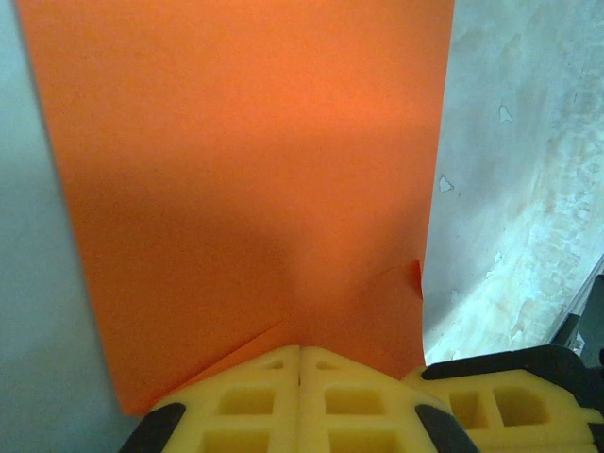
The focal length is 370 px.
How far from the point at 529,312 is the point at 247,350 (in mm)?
260

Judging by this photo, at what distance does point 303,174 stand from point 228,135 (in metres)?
0.021

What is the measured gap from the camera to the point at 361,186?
0.097m

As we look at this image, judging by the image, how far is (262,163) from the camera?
2.90 inches

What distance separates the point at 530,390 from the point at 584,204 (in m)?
0.307

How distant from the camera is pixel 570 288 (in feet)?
1.201

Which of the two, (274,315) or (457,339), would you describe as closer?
(274,315)

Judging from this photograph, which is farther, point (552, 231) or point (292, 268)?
point (552, 231)

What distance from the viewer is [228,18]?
0.204 feet

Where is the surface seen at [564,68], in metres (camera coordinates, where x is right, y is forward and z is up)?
(0.143, 0.196, 0.086)

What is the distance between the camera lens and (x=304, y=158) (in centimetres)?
8.1

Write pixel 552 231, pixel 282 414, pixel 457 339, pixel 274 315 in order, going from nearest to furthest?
pixel 282 414 < pixel 274 315 < pixel 457 339 < pixel 552 231

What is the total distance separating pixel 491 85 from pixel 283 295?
0.116 metres

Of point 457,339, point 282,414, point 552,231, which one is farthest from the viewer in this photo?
point 552,231

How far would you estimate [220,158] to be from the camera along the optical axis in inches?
2.64

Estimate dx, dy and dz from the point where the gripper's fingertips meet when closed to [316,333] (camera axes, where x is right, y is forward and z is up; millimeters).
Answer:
(5, 3, 7)

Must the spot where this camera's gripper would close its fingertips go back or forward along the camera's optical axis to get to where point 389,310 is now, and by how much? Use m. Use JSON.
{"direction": "forward", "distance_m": 0.027}

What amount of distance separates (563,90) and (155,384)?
245 mm

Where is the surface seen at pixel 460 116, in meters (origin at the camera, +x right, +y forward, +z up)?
(0.056, 0.127, 0.039)

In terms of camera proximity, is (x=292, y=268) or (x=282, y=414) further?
(x=292, y=268)

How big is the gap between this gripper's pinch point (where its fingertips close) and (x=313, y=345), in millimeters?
7

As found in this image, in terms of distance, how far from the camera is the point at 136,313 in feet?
0.205

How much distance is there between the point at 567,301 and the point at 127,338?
44.1cm

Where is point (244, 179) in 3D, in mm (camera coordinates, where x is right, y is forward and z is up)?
(-10, 72, 10)

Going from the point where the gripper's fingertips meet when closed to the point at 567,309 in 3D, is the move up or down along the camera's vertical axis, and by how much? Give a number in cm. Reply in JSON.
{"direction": "down", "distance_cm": 4.9}

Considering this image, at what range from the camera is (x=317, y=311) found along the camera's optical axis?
0.096m

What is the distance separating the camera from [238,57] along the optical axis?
0.213 feet
